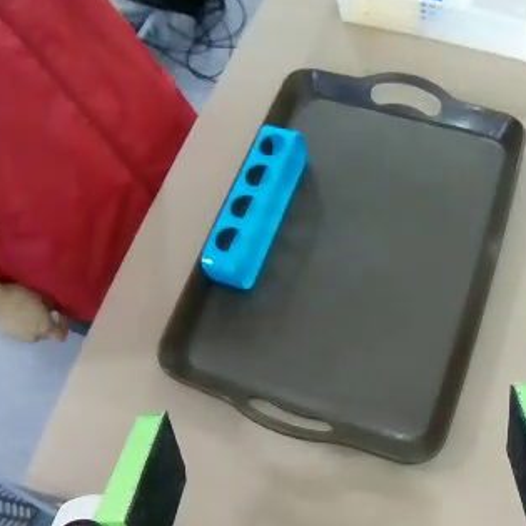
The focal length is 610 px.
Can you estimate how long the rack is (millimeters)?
roughly 176 mm
